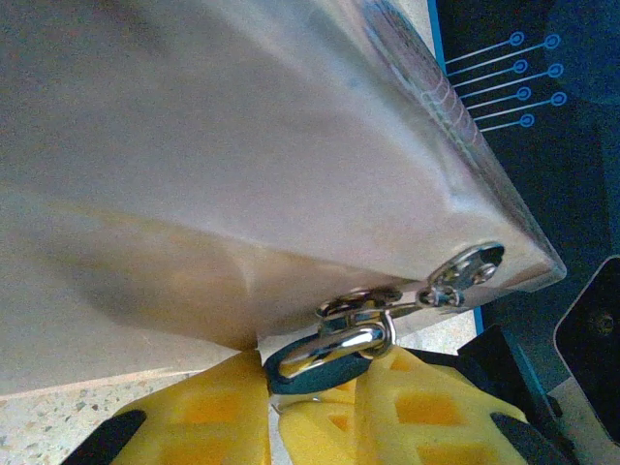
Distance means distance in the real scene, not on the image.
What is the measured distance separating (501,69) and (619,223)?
0.857ft

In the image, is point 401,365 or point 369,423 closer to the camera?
point 369,423

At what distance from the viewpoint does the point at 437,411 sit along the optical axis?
0.07 meters

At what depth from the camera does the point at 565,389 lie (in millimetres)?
142

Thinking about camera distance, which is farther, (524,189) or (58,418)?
(524,189)

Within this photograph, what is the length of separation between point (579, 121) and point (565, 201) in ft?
0.35

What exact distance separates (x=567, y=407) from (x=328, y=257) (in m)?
0.13

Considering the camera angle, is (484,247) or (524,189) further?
(524,189)

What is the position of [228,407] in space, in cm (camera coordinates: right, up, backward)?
(-1.5, -3.3, -7.0)

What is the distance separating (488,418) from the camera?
0.06 meters

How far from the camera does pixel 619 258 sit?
0.362ft

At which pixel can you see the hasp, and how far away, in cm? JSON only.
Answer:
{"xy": [465, 269], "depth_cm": 7.3}

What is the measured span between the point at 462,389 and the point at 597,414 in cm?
7.8

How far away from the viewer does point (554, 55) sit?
49.2 cm

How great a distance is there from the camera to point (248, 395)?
6.9 cm

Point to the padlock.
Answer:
[312,375]

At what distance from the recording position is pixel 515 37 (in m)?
0.51

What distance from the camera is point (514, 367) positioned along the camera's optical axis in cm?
14.7

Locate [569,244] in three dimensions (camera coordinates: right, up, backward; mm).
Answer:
(366, -18, -527)
